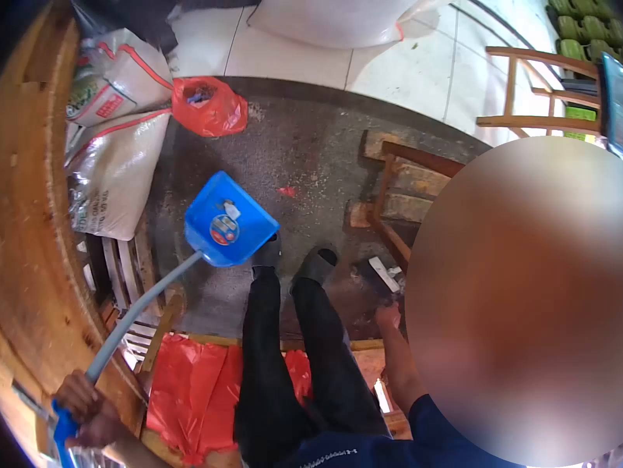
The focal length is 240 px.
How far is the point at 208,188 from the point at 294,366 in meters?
0.630

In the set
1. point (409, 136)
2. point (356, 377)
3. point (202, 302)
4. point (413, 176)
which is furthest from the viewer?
point (202, 302)

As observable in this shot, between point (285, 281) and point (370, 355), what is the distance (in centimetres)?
52.7

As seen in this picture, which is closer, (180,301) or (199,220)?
(199,220)

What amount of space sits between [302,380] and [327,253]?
49.3cm

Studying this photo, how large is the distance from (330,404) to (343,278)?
0.608 m

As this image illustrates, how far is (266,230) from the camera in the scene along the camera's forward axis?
2.349 feet

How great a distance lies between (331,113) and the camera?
2.448 feet

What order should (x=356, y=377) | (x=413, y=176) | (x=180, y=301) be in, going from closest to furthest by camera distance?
1. (x=356, y=377)
2. (x=413, y=176)
3. (x=180, y=301)

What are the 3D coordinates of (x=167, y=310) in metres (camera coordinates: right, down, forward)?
(-0.614, 0.312, 0.840)

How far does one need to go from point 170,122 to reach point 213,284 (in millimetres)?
705

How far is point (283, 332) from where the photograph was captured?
1138 millimetres

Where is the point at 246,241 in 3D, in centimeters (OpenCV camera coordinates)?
(-20.2, 2.1, 72.6)

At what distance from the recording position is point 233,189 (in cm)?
70.2

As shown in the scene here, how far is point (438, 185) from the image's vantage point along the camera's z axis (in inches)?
28.42

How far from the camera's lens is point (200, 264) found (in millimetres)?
956

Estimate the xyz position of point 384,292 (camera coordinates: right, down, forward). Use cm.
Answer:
(34.5, 27.5, 107.0)

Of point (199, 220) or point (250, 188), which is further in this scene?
point (250, 188)

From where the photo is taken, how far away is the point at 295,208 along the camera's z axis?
0.892 m

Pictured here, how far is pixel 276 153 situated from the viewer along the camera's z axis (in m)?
0.800

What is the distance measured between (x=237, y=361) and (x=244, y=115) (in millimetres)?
772

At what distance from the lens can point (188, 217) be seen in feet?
2.132

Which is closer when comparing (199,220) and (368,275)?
(199,220)
